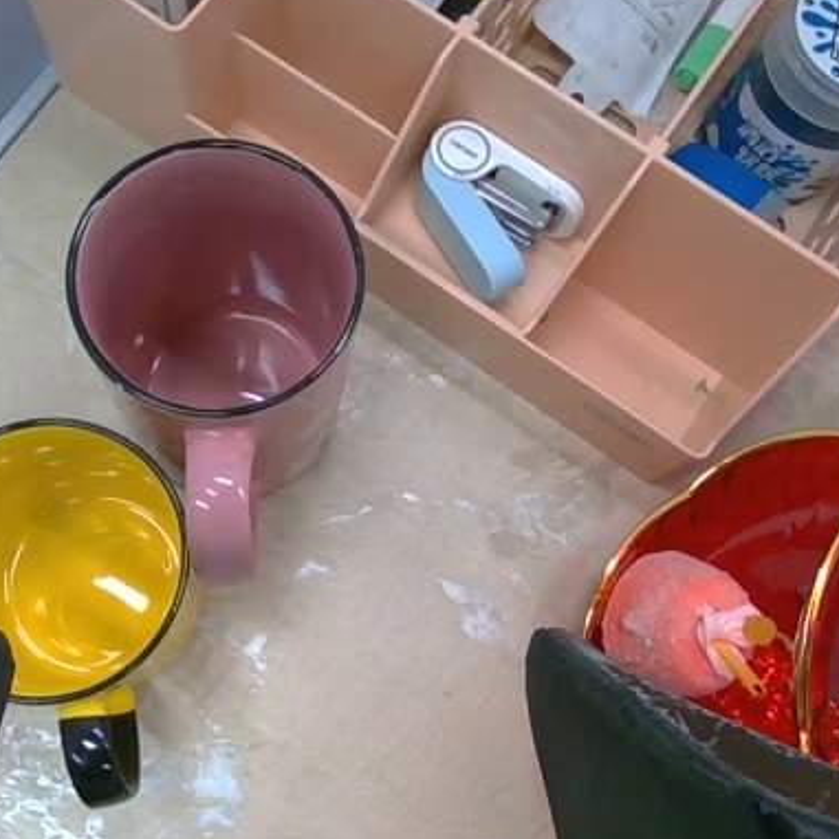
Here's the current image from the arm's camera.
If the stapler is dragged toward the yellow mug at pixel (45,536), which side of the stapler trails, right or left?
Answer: right
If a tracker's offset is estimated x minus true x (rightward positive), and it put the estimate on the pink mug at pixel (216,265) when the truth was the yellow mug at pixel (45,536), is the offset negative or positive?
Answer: positive
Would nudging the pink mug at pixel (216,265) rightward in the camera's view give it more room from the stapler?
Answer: no
